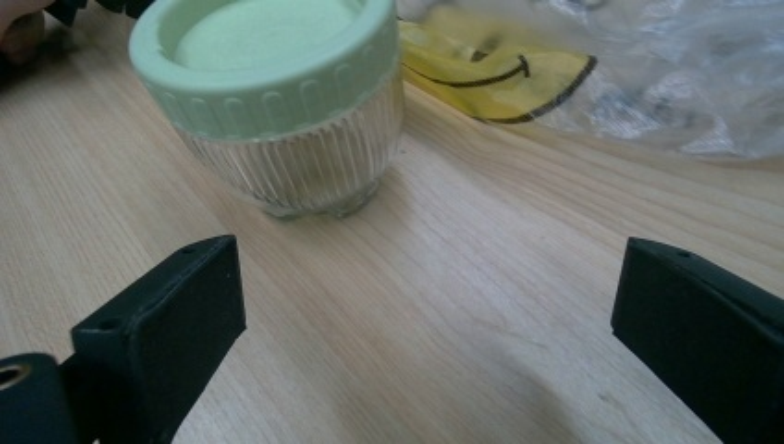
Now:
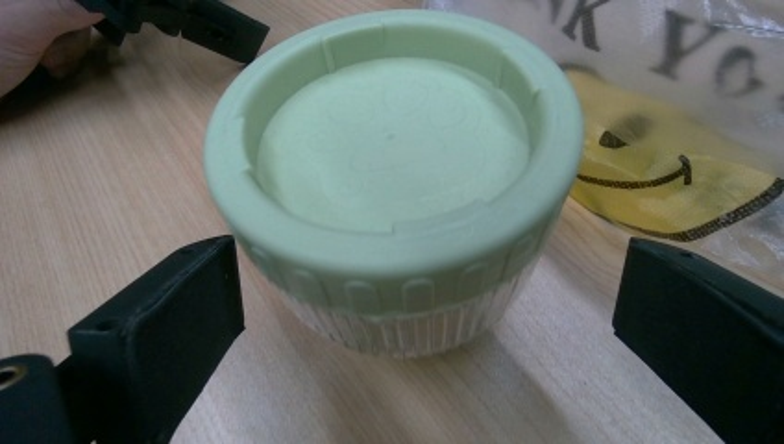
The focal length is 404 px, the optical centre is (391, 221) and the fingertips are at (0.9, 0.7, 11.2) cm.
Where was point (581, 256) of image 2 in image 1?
[459, 146]
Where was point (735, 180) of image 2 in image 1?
[559, 68]
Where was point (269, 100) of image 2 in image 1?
[182, 22]
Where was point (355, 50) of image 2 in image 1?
out of view
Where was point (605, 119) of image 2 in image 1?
[472, 40]
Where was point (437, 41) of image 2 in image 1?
out of view
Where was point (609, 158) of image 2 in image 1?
[469, 65]
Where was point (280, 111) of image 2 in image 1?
[192, 30]
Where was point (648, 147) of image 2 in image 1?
[499, 53]
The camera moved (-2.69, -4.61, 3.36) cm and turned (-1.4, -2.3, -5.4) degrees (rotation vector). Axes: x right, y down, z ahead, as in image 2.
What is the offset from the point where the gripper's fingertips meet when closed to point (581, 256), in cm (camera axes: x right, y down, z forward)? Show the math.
Same point in image 1: (459, 146)
Lens distortion: small
Corrected for the turn = (459, 146) rotated by (1.4, 2.3, 5.4) degrees = (483, 143)
Disparity in y = 143 − 256 = -113 px
Pixels from centre = 143 − 221 = -78 px
Depth = (focal length × move down − pixels from centre × move ahead) ÷ disparity = (404 × (-4.61) − (-78) × 3.36) ÷ (-113) = (-1862.44 − (-262.08)) ÷ (-113) = -1600.36 ÷ (-113) = 14.2 cm
Right of the camera = (x − centre x) × depth ÷ focal length = (581 − 391) × 14.2 ÷ 404 = 6.7 cm
Down from the camera = (y − centre y) × depth ÷ focal length = (256 − 221) × 14.2 ÷ 404 = 1.2 cm
From the fingertips = (right, down, depth) − fingertips = (6.7, 1.2, 14.2) − (0.9, 0.7, 11.2) = (5.8, 0.5, 3.0) cm
Between the fingers? no
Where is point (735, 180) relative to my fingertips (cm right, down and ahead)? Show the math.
Same point in image 1: (559, 68)
Lens distortion: small
Corrected for the turn = (559, 68) rotated by (1.4, 2.3, 5.4) degrees = (595, 71)
Disparity in x = 595 − 735 = -140 px
Pixels from centre = 595 − 391 = 204 px
Depth = (focal length × move right − pixels from centre × move ahead) ÷ disparity = (404 × (-2.69) − 204 × 3.36) ÷ (-140) = (-1086.76 − 685.44) ÷ (-140) = -1772.2 ÷ (-140) = 12.7 cm
Right of the camera = (x − centre x) × depth ÷ focal length = (735 − 391) × 12.7 ÷ 404 = 10.8 cm
Down from the camera = (y − centre y) × depth ÷ focal length = (180 − 221) × 12.7 ÷ 404 = -1.3 cm
From the fingertips = (right, down, depth) − fingertips = (10.8, -1.3, 12.7) − (0.9, 0.7, 11.2) = (9.9, -2.0, 1.5) cm
Between the fingers? no
